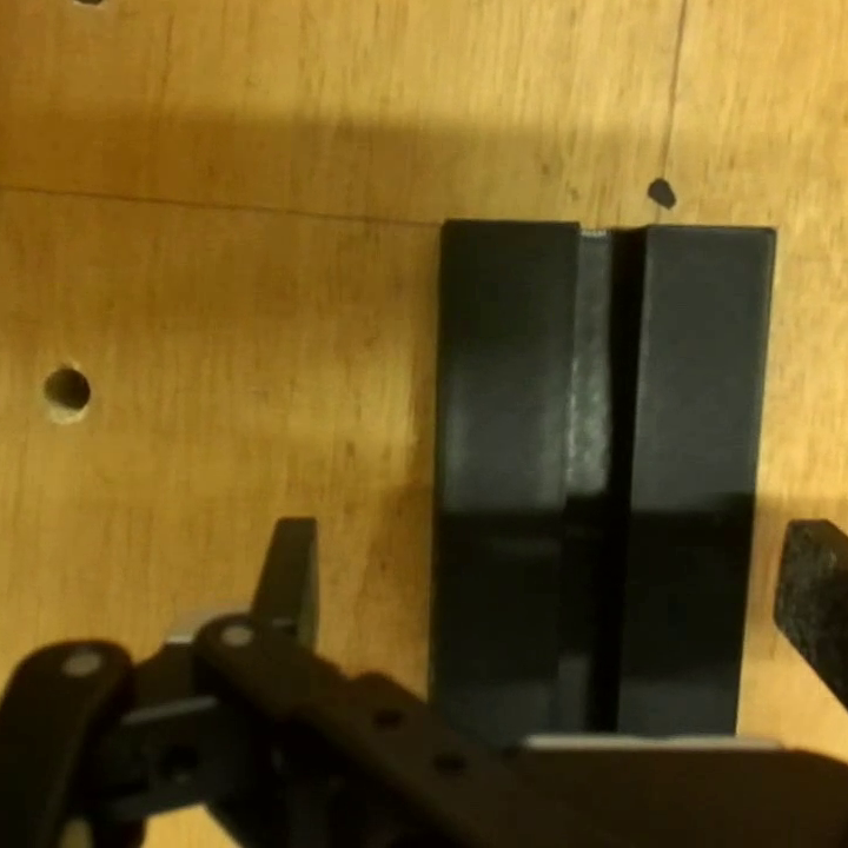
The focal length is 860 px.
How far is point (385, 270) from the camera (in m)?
0.18
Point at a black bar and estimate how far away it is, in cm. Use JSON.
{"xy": [508, 260], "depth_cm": 16.4}
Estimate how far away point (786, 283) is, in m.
0.18
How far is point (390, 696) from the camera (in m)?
0.09
